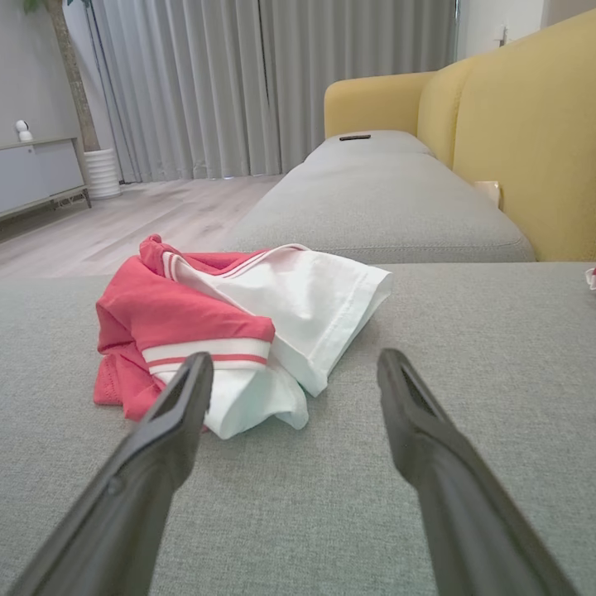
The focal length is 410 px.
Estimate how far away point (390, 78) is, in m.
2.616
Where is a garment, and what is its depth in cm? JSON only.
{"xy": [180, 292], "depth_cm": 25.1}
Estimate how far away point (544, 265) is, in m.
0.459
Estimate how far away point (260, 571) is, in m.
0.180
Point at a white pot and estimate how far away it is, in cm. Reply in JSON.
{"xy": [103, 166], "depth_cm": 326.3}
